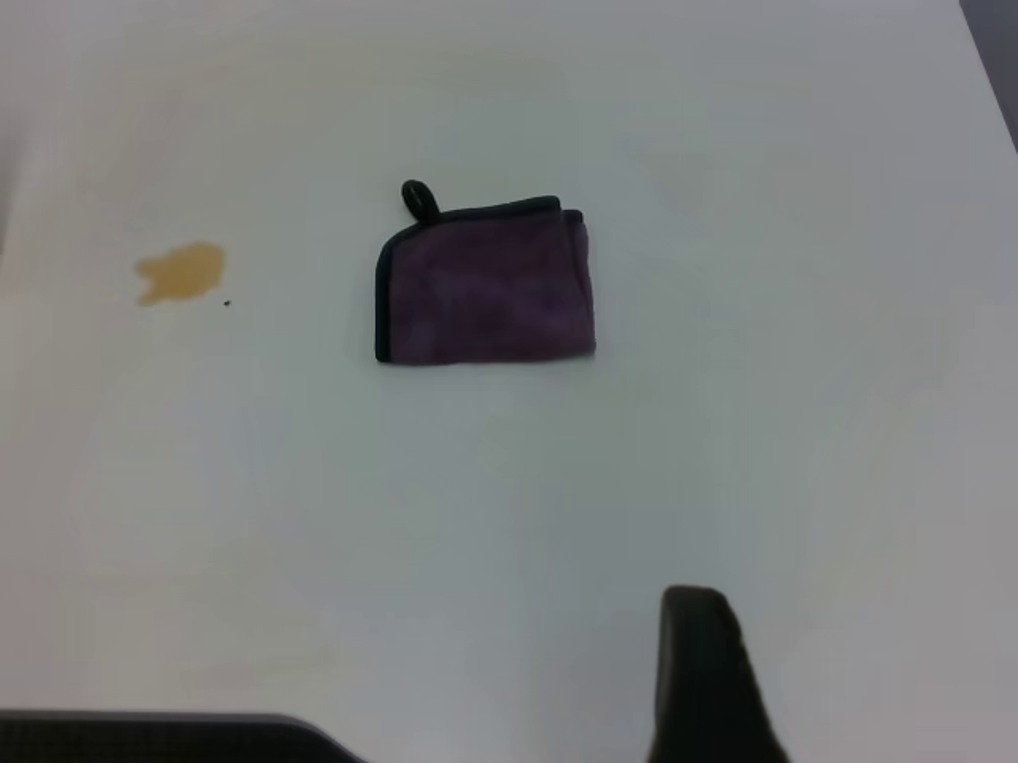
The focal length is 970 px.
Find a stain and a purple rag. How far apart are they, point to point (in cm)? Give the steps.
Stain: pixel (188, 271), depth ≈ 59.7 cm
Purple rag: pixel (485, 285), depth ≈ 57.5 cm
Difference in the image plane ≈ 18.3 cm
Depth difference = 59.7 − 57.5 = 2.2 cm
Distance = √(difference in the image plane² + depth difference²) = √(18.3² + 2.2²) = 18.4 cm
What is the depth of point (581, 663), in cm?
46.5
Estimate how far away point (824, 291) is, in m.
0.586
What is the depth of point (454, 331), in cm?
56.2
